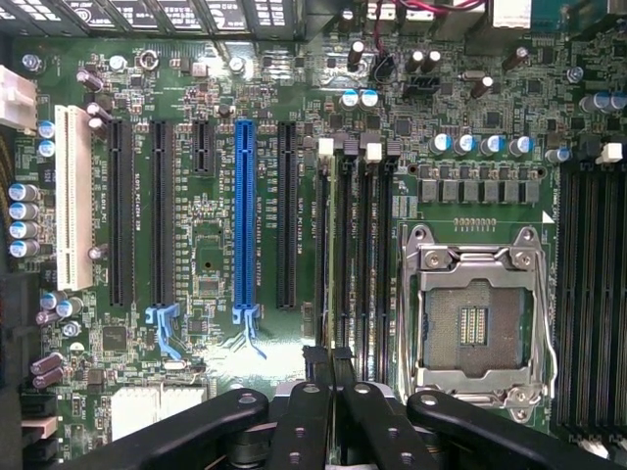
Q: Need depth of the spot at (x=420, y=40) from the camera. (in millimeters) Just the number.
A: 192
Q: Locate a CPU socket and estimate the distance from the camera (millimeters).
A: (x=477, y=315), 197mm
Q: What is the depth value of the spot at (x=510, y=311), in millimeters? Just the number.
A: 197
